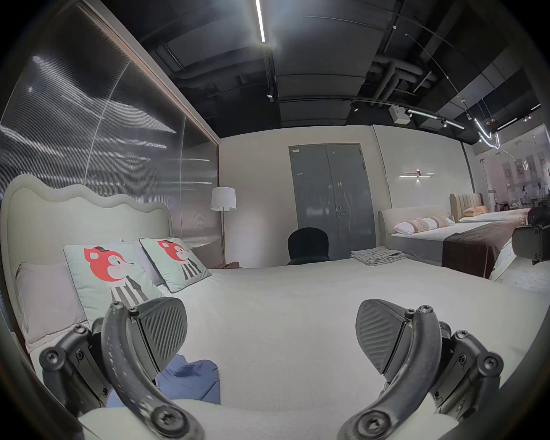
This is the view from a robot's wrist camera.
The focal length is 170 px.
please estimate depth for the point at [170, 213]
About 5 ft.

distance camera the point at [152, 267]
Close to 3 ft.

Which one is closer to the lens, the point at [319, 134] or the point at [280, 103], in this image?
The point at [280, 103] is closer.

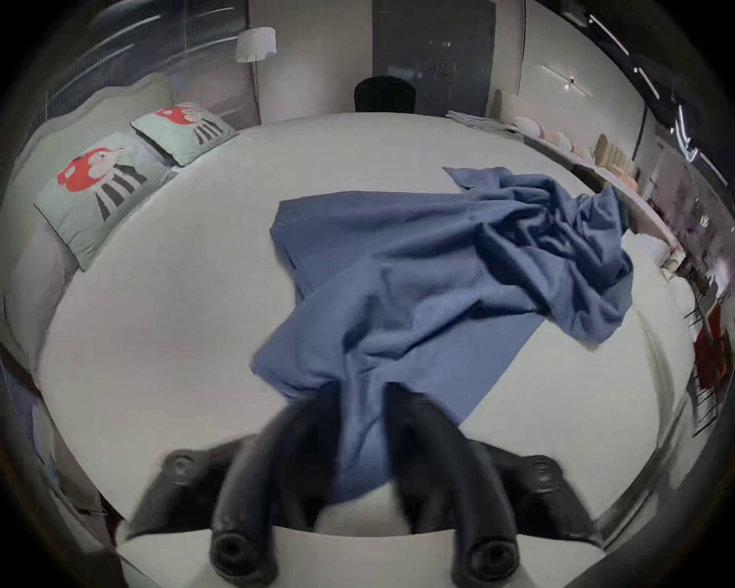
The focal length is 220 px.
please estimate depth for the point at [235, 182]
About 1 ft.

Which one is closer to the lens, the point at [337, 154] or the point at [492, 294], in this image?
The point at [492, 294] is closer.

